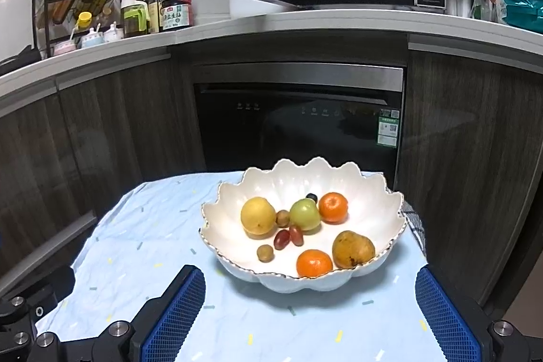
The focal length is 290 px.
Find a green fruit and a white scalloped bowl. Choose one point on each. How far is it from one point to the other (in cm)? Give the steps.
Green fruit: pixel (304, 213), depth ≈ 42.5 cm
White scalloped bowl: pixel (375, 215), depth ≈ 44.0 cm
Offset across the image ≈ 10.9 cm
Depth offset = 44.0 - 42.5 = 1.5 cm
Total distance = √(offset across the image² + depth offset²) = √(10.9² + 1.5²) = 11.0 cm
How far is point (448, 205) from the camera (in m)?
0.630
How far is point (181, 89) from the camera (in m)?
0.793
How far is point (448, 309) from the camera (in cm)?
8.1
